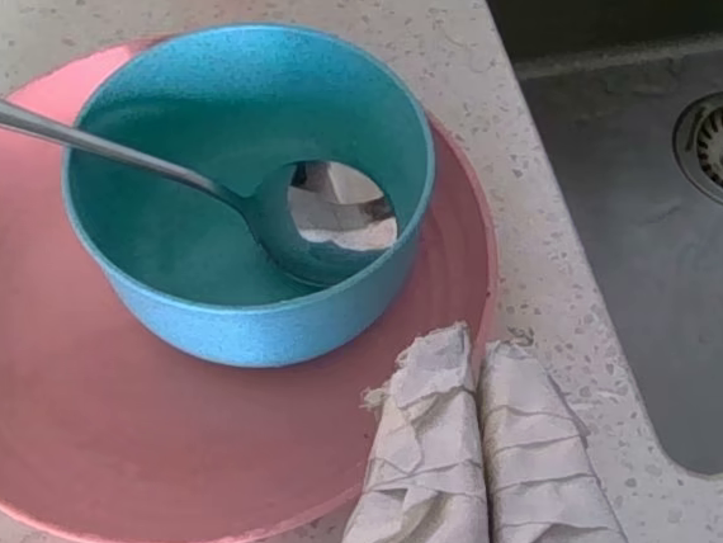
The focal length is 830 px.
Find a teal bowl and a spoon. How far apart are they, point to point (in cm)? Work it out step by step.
Teal bowl: at (240, 98), depth ~ 29.6 cm
Spoon: at (319, 216), depth ~ 27.3 cm
Gap in the image plane ~ 5.6 cm
Depth gap = 29.6 - 27.3 = 2.3 cm
Straight-line distance = sqrt(gap in the image plane**2 + depth gap**2) = sqrt(5.6**2 + 2.3**2) = 6.1 cm
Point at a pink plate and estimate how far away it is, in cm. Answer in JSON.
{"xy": [138, 447], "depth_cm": 26.5}
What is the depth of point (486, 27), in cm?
36.7
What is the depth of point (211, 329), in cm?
25.0
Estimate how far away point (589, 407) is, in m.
0.294
